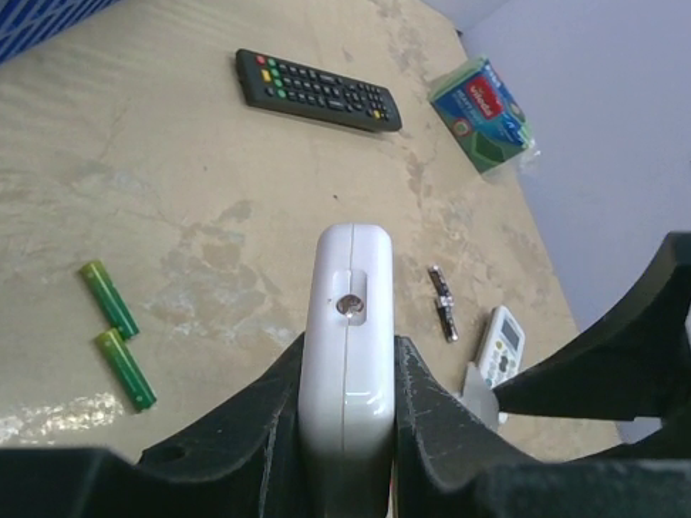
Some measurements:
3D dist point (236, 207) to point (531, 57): 65.0 cm.
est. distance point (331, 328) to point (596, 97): 80.7 cm.
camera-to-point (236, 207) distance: 38.6 cm.
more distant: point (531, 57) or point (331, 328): Point (531, 57).
